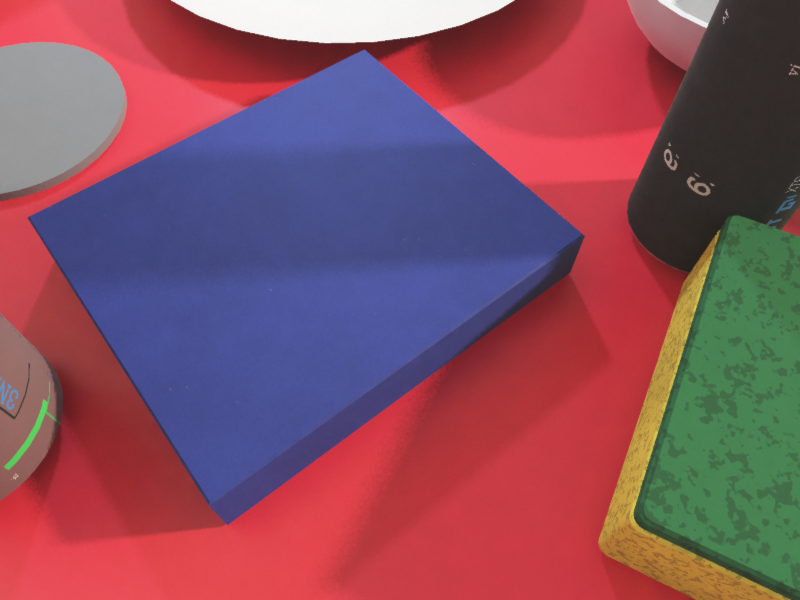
Let me know the depth of the surface at (283, 355). Report lengths in inches. Roughly is fine.
=> Approx. 8 in
Checking: how far is the box at (301, 270) from my camera right now? Report lengths in inches. Roughly is fine.
=> Approx. 9 in
Can you measure the surface at (488, 63) to the box at (301, 270)? Report lengths in inches. Roughly is fine.
=> Approx. 6 in
In three-dimensional space, how far apart are the surface at (34, 460) and the surface at (495, 154)? Report lengths in inches. Roughly is fine.
=> Approx. 8 in
So how far away from us is the surface at (670, 188) in this picture? Report lengths in inches. Roughly is fine.
=> Approx. 9 in
Let me know the depth of the surface at (488, 63). Report lengths in inches. Roughly is fine.
=> Approx. 12 in
The surface at (730, 485) — depth? Report lengths in inches. Roughly is fine.
=> Approx. 6 in
The surface at (34, 460) is how far from the camera? Report lengths in inches. Roughly is fine.
=> Approx. 8 in
